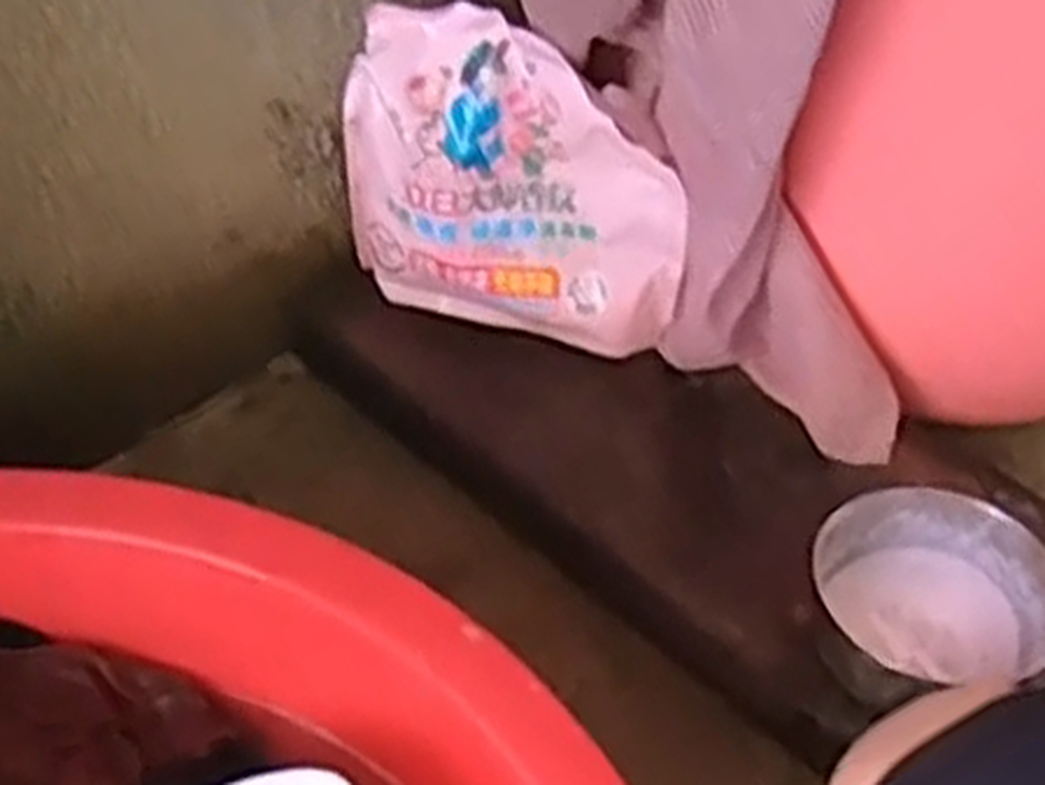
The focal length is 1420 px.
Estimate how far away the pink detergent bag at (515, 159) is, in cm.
86.1
